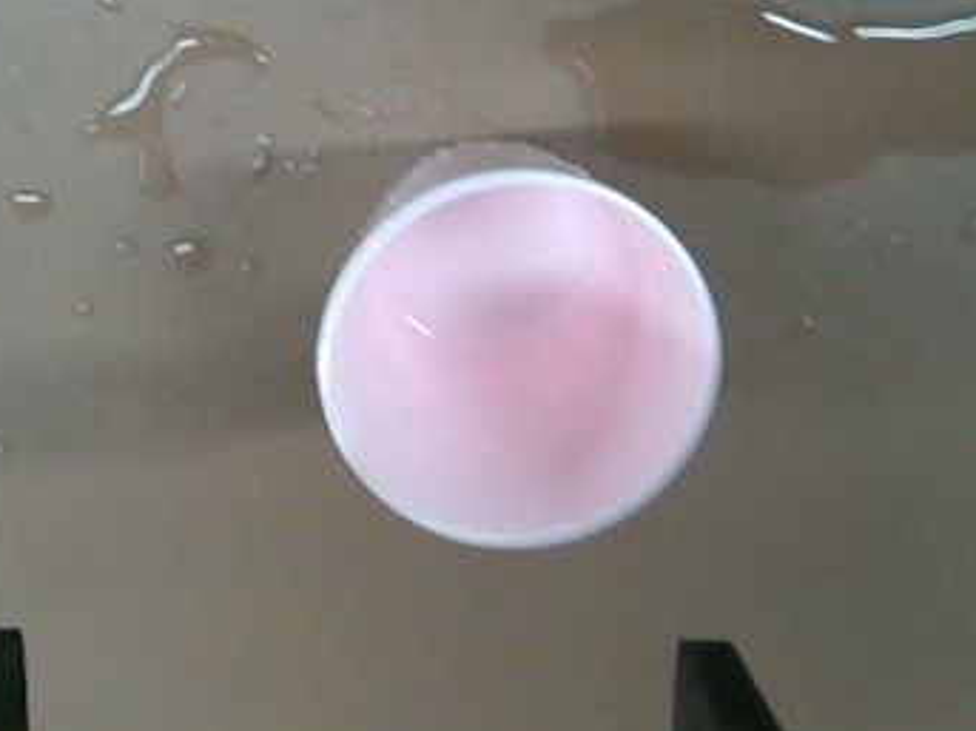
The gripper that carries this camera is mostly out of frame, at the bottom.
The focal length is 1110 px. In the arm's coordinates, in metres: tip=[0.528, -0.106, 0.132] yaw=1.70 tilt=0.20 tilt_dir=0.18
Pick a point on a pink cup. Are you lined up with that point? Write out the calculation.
Pink cup: at (516, 334)
Where the gripper would land: (377, 359)
Offset right in the image ≈ 0.037 m
Offset up in the image ≈ 0.007 m
Image right, in the arm's axes = (cos(yaw), sin(yaw)) = (cos(1.70), sin(1.70)) = (-0.129, 0.992)
Image up, in the arm's axes = (-sin(yaw), cos(yaw)) = (-0.992, -0.129)
Move = offset right × image right + offset up × image up = 0.037 × (-0.129, 0.992) + 0.007 × (-0.992, -0.129) = (-0.012, 0.036) m
Target = tip + move = (0.528, -0.106) + (-0.012, 0.036) = (0.516, -0.070) m
Length of the move = √((-0.012)² + 0.036²) = 0.038 m
Lined up (within 0.02 m)? 0.038 ≥ 0.02, so no
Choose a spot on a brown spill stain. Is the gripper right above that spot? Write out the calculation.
Brown spill stain: at (701, 83)
Where the gripper would land: (377, 359)
Offset right in the image ≈ 0.084 m
Offset up in the image ≈ 0.073 m
Image right, in the arm's axes = (cos(yaw), sin(yaw)) = (cos(1.70), sin(1.70)) = (-0.129, 0.992)
Image up, in the arm's axes = (-sin(yaw), cos(yaw)) = (-0.992, -0.129)
Move = offset right × image right + offset up × image up = 0.084 × (-0.129, 0.992) + 0.073 × (-0.992, -0.129) = (-0.083, 0.074) m
Target = tip + move = (0.528, -0.106) + (-0.083, 0.074) = (0.445, -0.032) m
Length of the move = √((-0.083)² + 0.074²) = 0.111 m
Lined up (within 0.02 m)? 0.111 ≥ 0.02, so no
